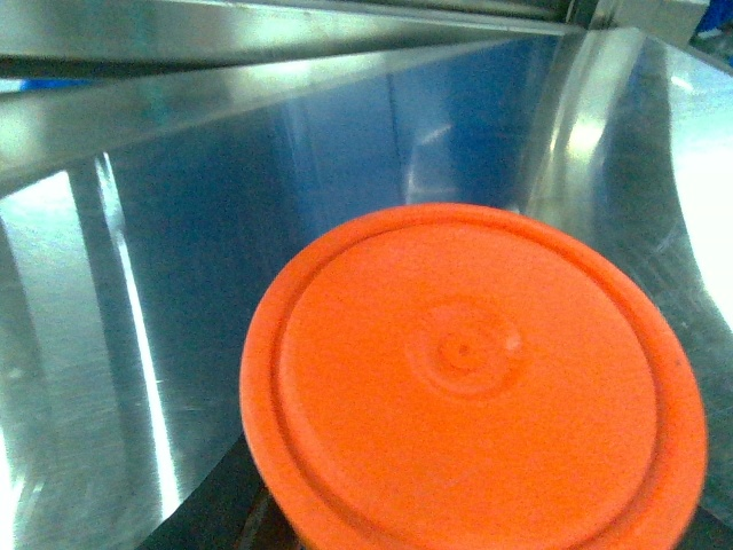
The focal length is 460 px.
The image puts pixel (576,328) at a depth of six centimetres.
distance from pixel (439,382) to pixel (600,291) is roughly three centimetres
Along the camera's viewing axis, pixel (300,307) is six centimetres out.
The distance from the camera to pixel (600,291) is six centimetres.
